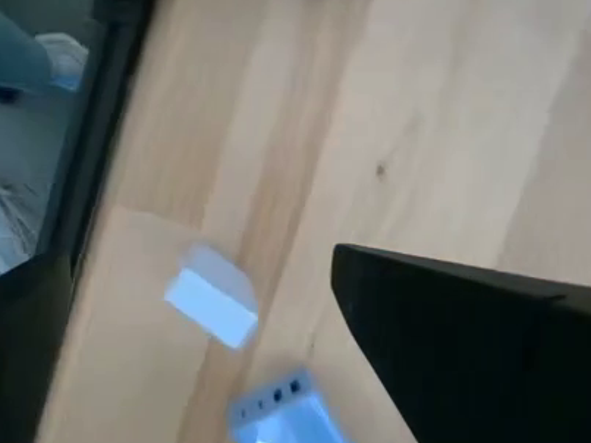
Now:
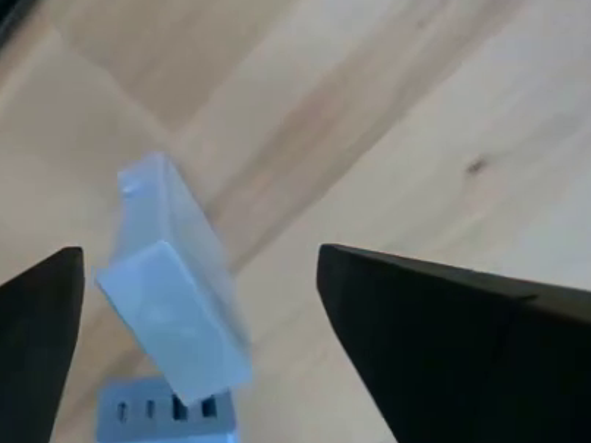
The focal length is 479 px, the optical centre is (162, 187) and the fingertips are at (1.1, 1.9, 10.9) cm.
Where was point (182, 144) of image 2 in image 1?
[206, 231]
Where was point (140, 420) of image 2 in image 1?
[254, 412]
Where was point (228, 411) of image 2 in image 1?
[306, 382]
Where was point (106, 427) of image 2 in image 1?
[234, 423]
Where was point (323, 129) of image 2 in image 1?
[279, 183]
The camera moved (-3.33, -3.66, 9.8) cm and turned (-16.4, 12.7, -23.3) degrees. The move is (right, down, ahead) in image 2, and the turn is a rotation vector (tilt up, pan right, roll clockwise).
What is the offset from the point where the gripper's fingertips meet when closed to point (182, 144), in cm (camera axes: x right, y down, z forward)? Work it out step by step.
Match in image 1: (206, 231)
Lens distortion: small
With the camera's turn undone = (206, 231) rotated by (16.4, -12.7, 23.3) degrees = (108, 88)
Shift in x = 108 − 182 = -74 px
Pixels from centre = 108 − 162 = -54 px
Depth = (focal length × move right − pixels from centre × move ahead) / shift = (479 × (-3.33) − (-54) × 9.8) / (-74) = (-1595.07 − (-529.2)) / (-74) = -1065.87 / (-74) = 14.4 cm
Right of the camera = (x − centre x) × depth / focal length = (182 − 162) × 14.4 / 479 = 0.6 cm
Down from the camera = (y − centre y) × depth / focal length = (144 − 187) × 14.4 / 479 = -1.3 cm
Offset = (right, down, depth) − fingertips = (0.6, -1.3, 14.4) − (1.1, 1.9, 10.9) = (-0.5, -3.2, 3.5) cm
Between the fingers? no
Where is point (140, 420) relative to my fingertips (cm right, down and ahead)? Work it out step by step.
Match in image 1: (254, 412)
Lens distortion: small
With the camera's turn undone = (254, 412) rotated by (16.4, -12.7, 23.3) degrees = (84, 259)
Shift in y = 259 − 420 = -161 px
Pixels from centre = 259 − 187 = 72 px
Depth = (focal length × move down − pixels from centre × move ahead) / shift = (479 × (-3.66) − 72 × 9.8) / (-161) = (-1753.14 − 705.6) / (-161) = -2458.74 / (-161) = 15.3 cm
Right of the camera = (x − centre x) × depth / focal length = (140 − 162) × 15.3 / 479 = -0.7 cm
Down from the camera = (y − centre y) × depth / focal length = (420 − 187) × 15.3 / 479 = 7.4 cm
Offset = (right, down, depth) − fingertips = (-0.7, 7.4, 15.3) − (1.1, 1.9, 10.9) = (-1.8, 5.5, 4.4) cm
Between the fingers? no
